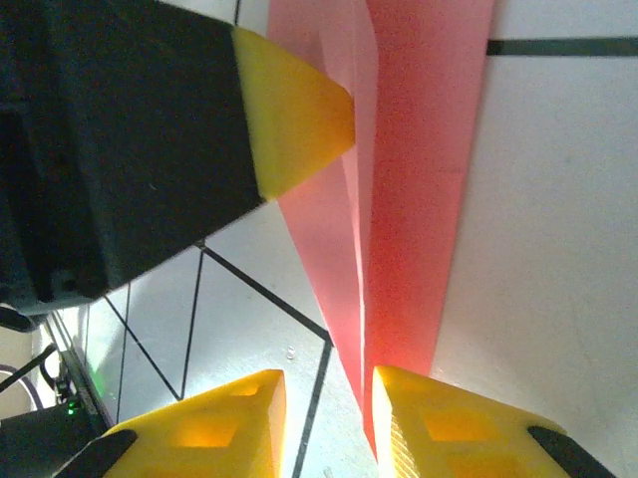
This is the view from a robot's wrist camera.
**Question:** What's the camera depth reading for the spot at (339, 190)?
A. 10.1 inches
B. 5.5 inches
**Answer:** B. 5.5 inches

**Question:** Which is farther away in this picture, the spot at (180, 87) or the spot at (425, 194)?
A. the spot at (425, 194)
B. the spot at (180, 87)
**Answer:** A. the spot at (425, 194)

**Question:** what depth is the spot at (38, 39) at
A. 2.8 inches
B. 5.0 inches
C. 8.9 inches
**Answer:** A. 2.8 inches

